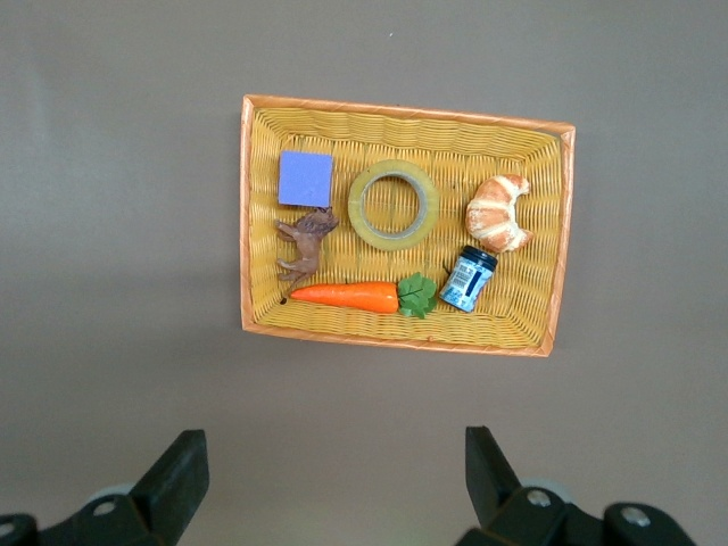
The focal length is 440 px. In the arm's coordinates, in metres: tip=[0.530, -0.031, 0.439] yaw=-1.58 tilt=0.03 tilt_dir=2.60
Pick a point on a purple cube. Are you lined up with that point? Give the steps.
Purple cube: pixel (304, 182)
Going straight down, the gripper lands at: (360, 273)
Error right in the picture ≈ -0.062 m
Error up in the picture ≈ 0.116 m
Picture right, in the arm's axes = (cos(yaw), sin(yaw)) = (cos(-1.58), sin(-1.58)) = (-0.009, -1.000)
Picture up, in the arm's axes = (-sin(yaw), cos(yaw)) = (1.000, -0.009)
Move = error right × picture right + error up × picture up = -0.062 × (-0.009, -1.000) + 0.116 × (1.000, -0.009) = (0.117, 0.061) m
Goal = tip + move = (0.530, -0.031) + (0.117, 0.061) = (0.647, 0.030) m
Length of the move = √(0.117² + 0.061²) = 0.132 m
Lined up (within 0.02 m)? 0.132 ≥ 0.02, so no
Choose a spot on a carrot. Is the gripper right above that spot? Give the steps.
Carrot: pixel (375, 296)
Going straight down, the gripper lands at: (360, 273)
Error right in the picture ≈ 0.020 m
Error up in the picture ≈ -0.026 m
Picture right, in the arm's axes = (cos(yaw), sin(yaw)) = (cos(-1.58), sin(-1.58)) = (-0.009, -1.000)
Picture up, in the arm's axes = (-sin(yaw), cos(yaw)) = (1.000, -0.009)
Move = error right × picture right + error up × picture up = 0.020 × (-0.009, -1.000) + (-0.026) × (1.000, -0.009) = (-0.026, -0.020) m
Goal = tip + move = (0.530, -0.031) + (-0.026, -0.020) = (0.504, -0.051) m
Length of the move = √((-0.026)² + (-0.020)²) = 0.033 m
Lined up (within 0.02 m)? 0.033 ≥ 0.02, so no
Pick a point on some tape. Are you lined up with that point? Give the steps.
Tape: pixel (407, 171)
Going straight down, the gripper lands at: (360, 273)
Error right in the picture ≈ 0.062 m
Error up in the picture ≈ 0.132 m
Picture right, in the arm's axes = (cos(yaw), sin(yaw)) = (cos(-1.58), sin(-1.58)) = (-0.009, -1.000)
Picture up, in the arm's axes = (-sin(yaw), cos(yaw)) = (1.000, -0.009)
Move = error right × picture right + error up × picture up = 0.062 × (-0.009, -1.000) + 0.132 × (1.000, -0.009) = (0.131, -0.063) m
Goal = tip + move = (0.530, -0.031) + (0.131, -0.063) = (0.661, -0.094) m
Length of the move = √(0.131² + (-0.063)²) = 0.145 m
Lined up (within 0.02 m)? 0.145 ≥ 0.02, so no
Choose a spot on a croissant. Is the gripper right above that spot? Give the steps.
Croissant: pixel (491, 224)
Going straight down, the gripper lands at: (360, 273)
Error right in the picture ≈ 0.163 m
Error up in the picture ≈ 0.066 m
Picture right, in the arm's axes = (cos(yaw), sin(yaw)) = (cos(-1.58), sin(-1.58)) = (-0.009, -1.000)
Picture up, in the arm's axes = (-sin(yaw), cos(yaw)) = (1.000, -0.009)
Move = error right × picture right + error up × picture up = 0.163 × (-0.009, -1.000) + 0.066 × (1.000, -0.009) = (0.065, -0.164) m
Goal = tip + move = (0.530, -0.031) + (0.065, -0.164) = (0.595, -0.195) m
Length of the move = √(0.065² + (-0.164)²) = 0.176 m
Lined up (within 0.02 m)? 0.176 ≥ 0.02, so no
